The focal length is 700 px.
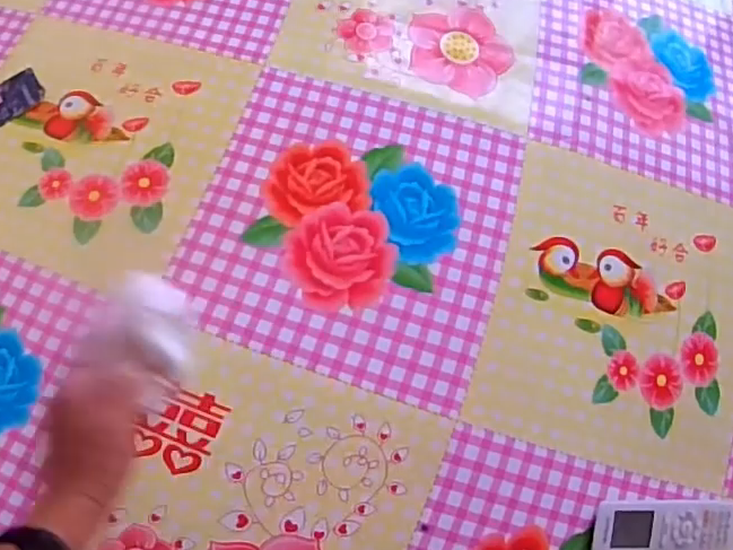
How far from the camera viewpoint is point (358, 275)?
0.67 metres

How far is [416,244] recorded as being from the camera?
0.69 meters

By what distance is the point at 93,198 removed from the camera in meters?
0.67

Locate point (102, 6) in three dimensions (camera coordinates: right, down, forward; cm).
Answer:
(-31.7, -33.5, 77.2)

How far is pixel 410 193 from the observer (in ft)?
2.33

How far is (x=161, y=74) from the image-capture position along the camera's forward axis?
73.2 cm

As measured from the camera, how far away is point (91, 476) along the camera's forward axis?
0.54 meters

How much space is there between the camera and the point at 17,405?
583mm

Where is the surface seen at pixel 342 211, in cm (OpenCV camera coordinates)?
(-2.4, -6.3, 69.5)

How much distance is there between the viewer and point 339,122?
734mm

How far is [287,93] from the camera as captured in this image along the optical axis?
2.431ft

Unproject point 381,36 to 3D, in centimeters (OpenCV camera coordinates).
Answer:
(2.7, -27.1, 78.2)
